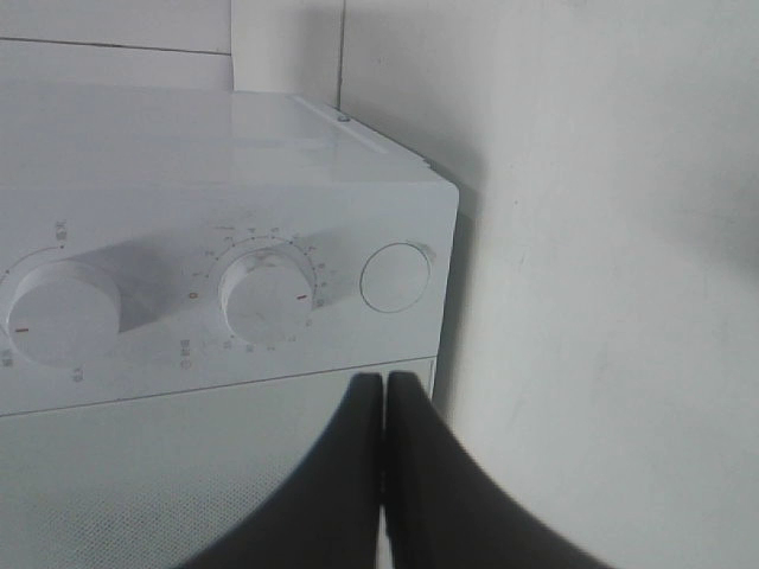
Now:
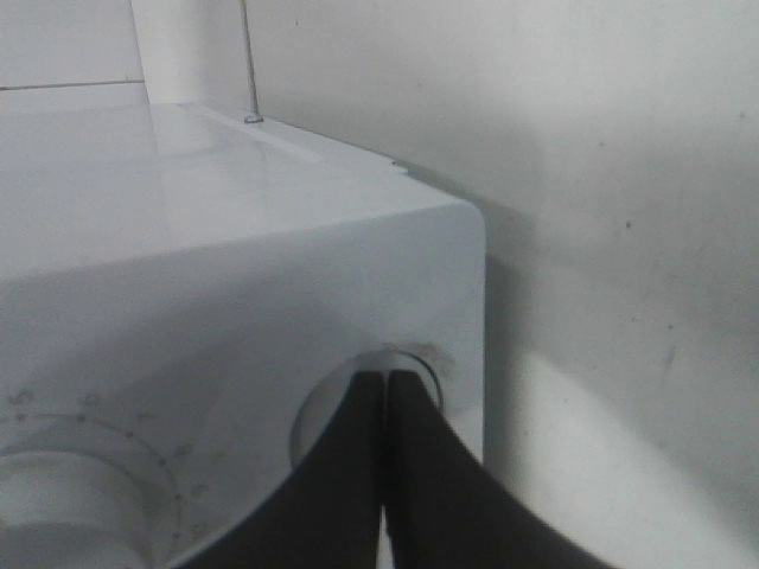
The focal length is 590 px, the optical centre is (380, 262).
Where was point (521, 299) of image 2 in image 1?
[474, 236]
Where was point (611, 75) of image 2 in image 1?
[516, 140]
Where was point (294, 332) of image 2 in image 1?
[371, 227]
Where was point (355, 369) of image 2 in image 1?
[392, 248]
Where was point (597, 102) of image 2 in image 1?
[510, 150]
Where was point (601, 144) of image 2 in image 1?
[510, 167]
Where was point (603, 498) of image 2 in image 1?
[493, 326]
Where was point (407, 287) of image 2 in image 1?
[420, 217]
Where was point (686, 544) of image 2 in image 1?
[518, 337]
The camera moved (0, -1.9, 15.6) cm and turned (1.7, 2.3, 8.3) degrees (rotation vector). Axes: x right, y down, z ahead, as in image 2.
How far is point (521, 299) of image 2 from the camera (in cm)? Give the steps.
Same point in image 1: (474, 236)
Lens distortion: small
With the camera's turn undone = (474, 236) rotated by (-1.7, -2.3, -8.3) degrees = (446, 242)
Shift in x = 446 - 521 = -75 px
Pixels from centre = 446 - 380 = 66 px
Depth = (focal length × move right - pixels from centre × move ahead) / shift = (590 × 0 - 66 × 15.6) / (-75) = (0 - 1029.6) / (-75) = -1029.6 / (-75) = 13.7 cm
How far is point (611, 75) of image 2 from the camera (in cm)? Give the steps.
Same point in image 1: (516, 140)
Lens distortion: small
With the camera's turn undone = (516, 140) rotated by (-1.7, -2.3, -8.3) degrees = (473, 143)
Shift in x = 473 - 611 = -138 px
Pixels from centre = 473 - 380 = 93 px
Depth = (focal length × move right - pixels from centre × move ahead) / shift = (590 × 0 - 93 × 15.6) / (-138) = (0 - 1450.8) / (-138) = -1450.8 / (-138) = 10.5 cm
